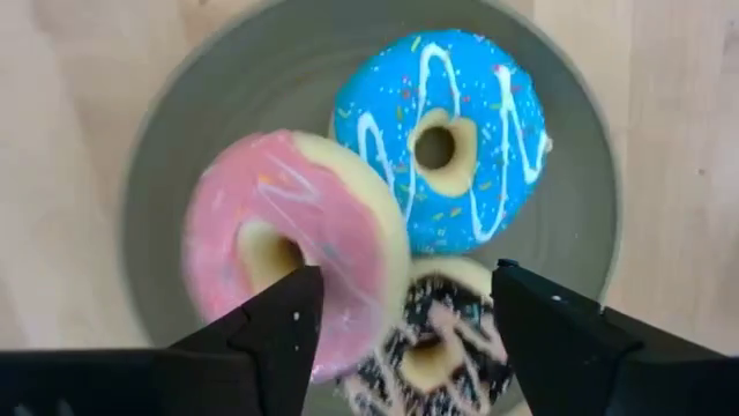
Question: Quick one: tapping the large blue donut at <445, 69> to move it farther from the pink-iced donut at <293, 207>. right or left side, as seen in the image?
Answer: left

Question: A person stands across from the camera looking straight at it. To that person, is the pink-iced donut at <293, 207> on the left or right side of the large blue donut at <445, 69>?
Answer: right

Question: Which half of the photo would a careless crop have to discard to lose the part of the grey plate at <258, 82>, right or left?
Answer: left

